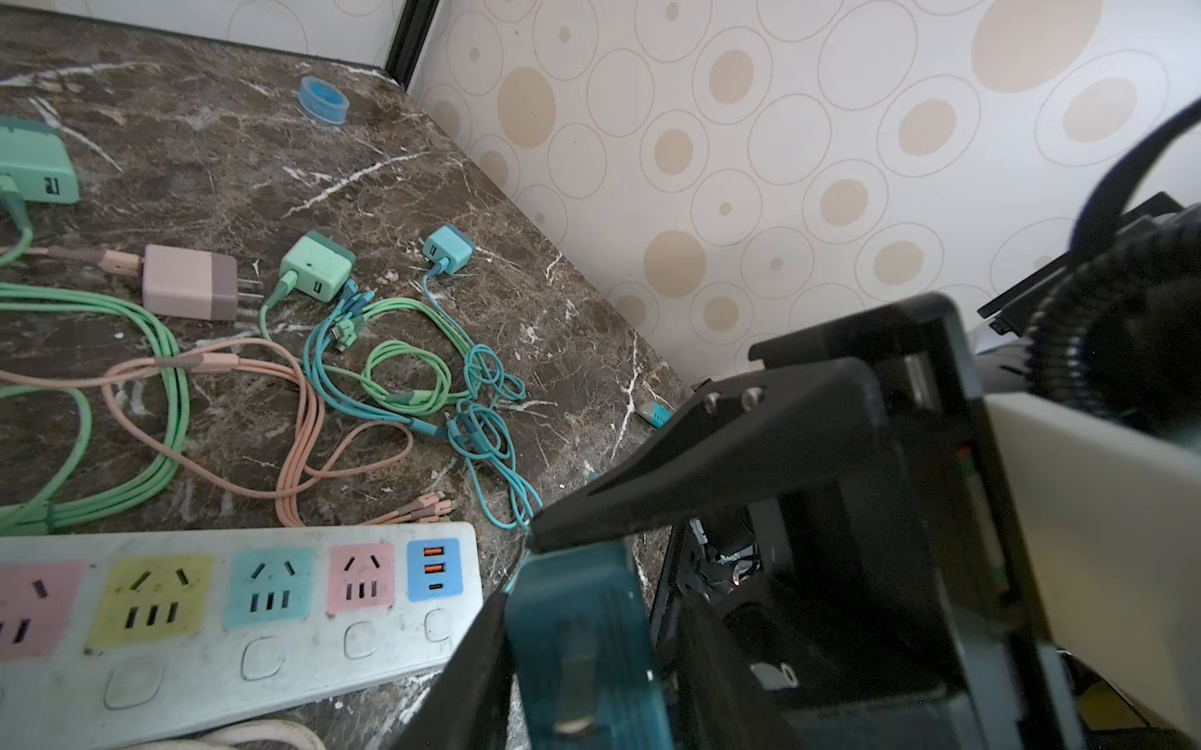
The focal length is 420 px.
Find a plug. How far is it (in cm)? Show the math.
Pixel: (319, 259)
Edge pixels: (302, 291), (332, 240)
Size in the image = √((332 - 302)² + (291 - 240)²) = 59 px
Actual size ≈ 4.8 cm
Distance from the camera = focal length × actual size / size in the image = 420 × 4.8 / 59 = 34.2 cm
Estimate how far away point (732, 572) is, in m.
0.470
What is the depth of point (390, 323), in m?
0.389
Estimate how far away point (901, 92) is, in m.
0.517
